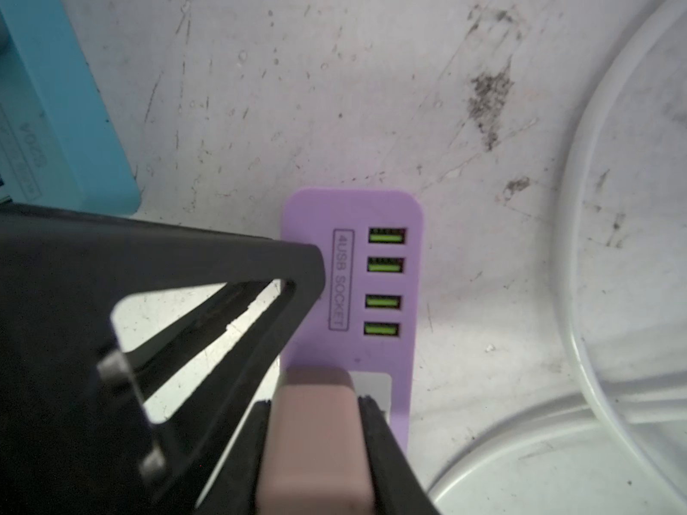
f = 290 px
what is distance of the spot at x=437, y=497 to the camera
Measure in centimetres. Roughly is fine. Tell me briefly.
Close to 15 cm.
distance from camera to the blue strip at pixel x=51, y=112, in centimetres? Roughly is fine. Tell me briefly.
Around 9 cm.
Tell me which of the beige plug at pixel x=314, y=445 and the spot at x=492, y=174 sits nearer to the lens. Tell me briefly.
That would be the beige plug at pixel x=314, y=445.
